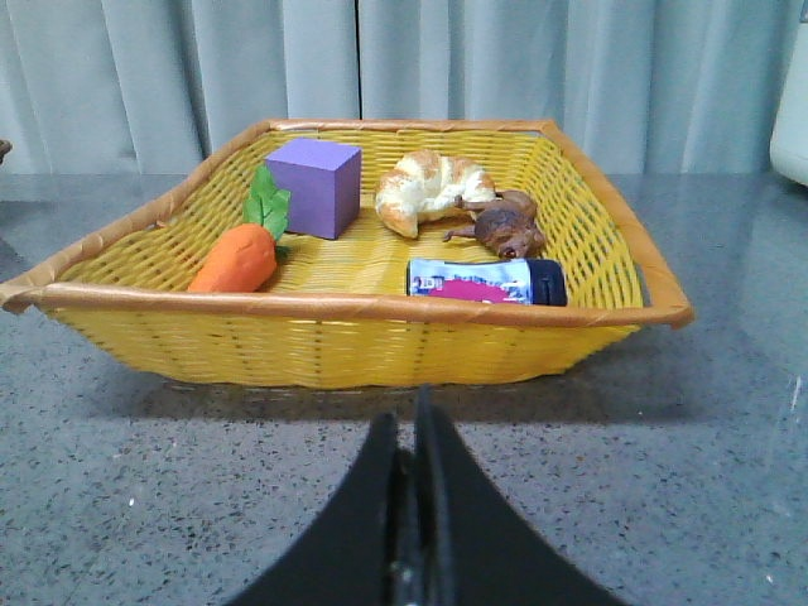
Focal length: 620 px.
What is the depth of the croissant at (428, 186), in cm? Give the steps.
Real size ≈ 9.3 cm
Edges: (377, 213), (476, 163)
Apparent size = √((476 − 377)² + (213 − 163)²) = 111 px
Distance from the camera = focal length × real size ÷ apparent size = 620 × 9.3 ÷ 111 = 51.9 cm
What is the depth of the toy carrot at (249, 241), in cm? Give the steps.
Real size ≈ 3.5 cm
Edges: (229, 230), (276, 257)
Apparent size = √((276 − 229)² + (257 − 230)²) = 54 px
Distance from the camera = focal length × real size ÷ apparent size = 620 × 3.5 ÷ 54 = 40.2 cm
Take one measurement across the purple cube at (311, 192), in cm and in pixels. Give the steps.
Real size ≈ 8.1 cm
Edges: (310, 233), (314, 138)
Apparent size = √((314 − 310)² + (233 − 138)²) = 95 px
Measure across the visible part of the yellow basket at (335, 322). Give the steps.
Real size ≈ 29.3 cm
Edges: (56, 254), (659, 254)
Apparent size = 659 − 56 = 603 px
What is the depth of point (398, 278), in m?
0.429
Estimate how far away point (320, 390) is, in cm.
31.1
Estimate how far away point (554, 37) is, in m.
0.689
